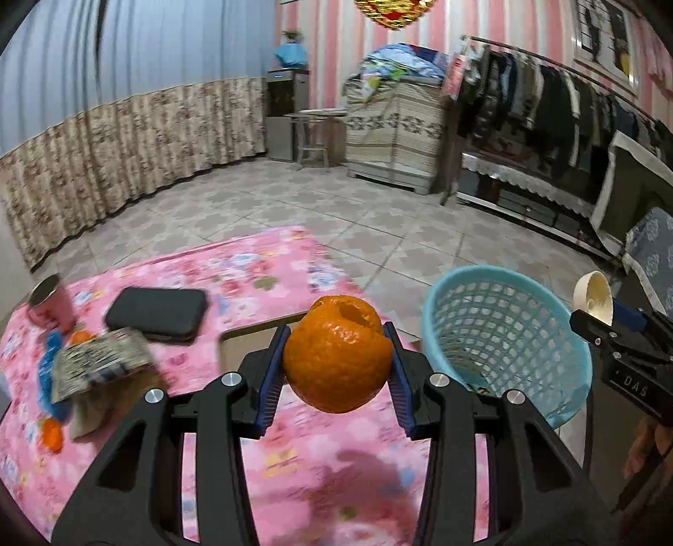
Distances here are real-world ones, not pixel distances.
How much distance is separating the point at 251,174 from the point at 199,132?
71.2 cm

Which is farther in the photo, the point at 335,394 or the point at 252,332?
the point at 252,332

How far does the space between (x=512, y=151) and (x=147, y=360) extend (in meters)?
2.437

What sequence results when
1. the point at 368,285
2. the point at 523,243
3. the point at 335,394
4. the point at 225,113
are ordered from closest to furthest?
the point at 335,394 < the point at 368,285 < the point at 523,243 < the point at 225,113

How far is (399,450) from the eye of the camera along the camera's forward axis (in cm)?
17.7

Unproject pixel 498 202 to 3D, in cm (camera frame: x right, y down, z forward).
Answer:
(122.1, -52.2, 167.4)

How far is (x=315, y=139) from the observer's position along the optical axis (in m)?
2.411

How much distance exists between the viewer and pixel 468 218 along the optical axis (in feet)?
5.449

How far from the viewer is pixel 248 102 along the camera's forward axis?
2265 millimetres

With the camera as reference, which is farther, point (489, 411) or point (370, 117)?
point (370, 117)

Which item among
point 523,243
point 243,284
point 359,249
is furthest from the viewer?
point 523,243

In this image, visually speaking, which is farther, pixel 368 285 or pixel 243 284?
pixel 368 285

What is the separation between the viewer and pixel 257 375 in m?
0.080

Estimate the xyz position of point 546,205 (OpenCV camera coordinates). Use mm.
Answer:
(1562, -484, 1460)

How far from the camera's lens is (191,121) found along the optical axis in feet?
6.246

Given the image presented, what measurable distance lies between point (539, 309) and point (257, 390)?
0.410 meters

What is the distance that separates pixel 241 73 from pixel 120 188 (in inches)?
64.86

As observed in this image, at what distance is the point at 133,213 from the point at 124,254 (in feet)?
2.223

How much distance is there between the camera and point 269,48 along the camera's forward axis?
2.071 metres

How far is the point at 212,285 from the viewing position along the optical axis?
0.327 meters

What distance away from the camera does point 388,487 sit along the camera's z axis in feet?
0.490

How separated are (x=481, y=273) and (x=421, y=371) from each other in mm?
314

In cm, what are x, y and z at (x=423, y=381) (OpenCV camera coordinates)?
(2.8, 3.5, 7.8)
